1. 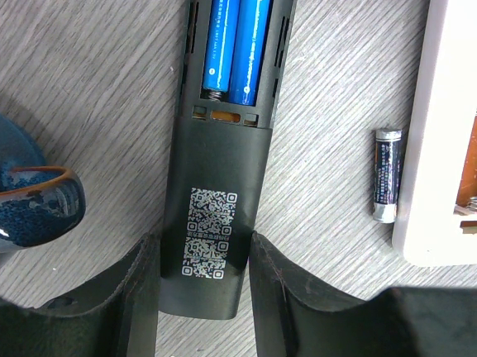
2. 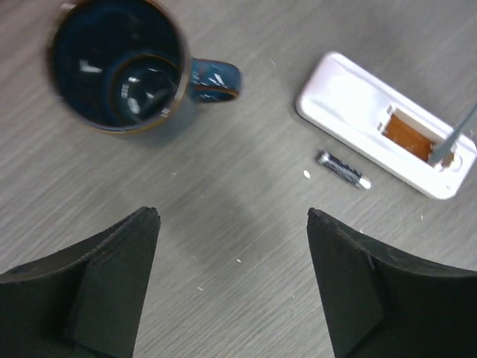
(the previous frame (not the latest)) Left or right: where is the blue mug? Left.
